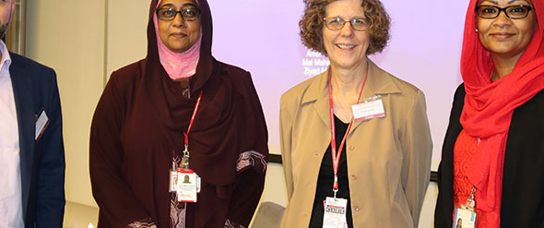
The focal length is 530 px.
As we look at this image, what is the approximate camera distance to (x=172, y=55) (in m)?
2.26

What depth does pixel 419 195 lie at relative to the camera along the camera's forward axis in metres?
2.21

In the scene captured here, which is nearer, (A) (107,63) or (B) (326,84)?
(B) (326,84)

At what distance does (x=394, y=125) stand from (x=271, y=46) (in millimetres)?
1890

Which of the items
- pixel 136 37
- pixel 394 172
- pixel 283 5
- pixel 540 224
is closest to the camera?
pixel 540 224

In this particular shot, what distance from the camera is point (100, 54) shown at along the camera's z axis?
16.0 feet

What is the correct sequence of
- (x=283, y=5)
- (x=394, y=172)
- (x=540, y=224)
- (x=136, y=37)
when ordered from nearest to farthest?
(x=540, y=224) → (x=394, y=172) → (x=283, y=5) → (x=136, y=37)

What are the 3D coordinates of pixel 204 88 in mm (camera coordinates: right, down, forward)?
(-291, -111, 2249)

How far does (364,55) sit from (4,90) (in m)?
1.45

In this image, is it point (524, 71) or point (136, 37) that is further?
point (136, 37)

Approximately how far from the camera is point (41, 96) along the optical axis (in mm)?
2143

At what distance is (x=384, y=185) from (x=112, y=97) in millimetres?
1174

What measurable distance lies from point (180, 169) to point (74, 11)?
11.5ft

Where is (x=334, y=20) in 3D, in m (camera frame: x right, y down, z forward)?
(0.25, -0.38, 2.15)

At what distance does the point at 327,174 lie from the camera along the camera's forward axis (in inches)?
82.9

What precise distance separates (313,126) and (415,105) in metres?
0.40

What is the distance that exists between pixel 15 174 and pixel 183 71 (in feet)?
2.58

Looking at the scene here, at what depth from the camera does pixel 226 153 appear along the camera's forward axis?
217 centimetres

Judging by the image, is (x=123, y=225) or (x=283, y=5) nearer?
(x=123, y=225)

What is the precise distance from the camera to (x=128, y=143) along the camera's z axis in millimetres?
2161

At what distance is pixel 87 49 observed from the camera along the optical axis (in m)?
4.96

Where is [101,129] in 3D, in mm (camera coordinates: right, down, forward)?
(-716, 66, 2186)

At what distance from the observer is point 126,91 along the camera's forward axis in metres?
2.23
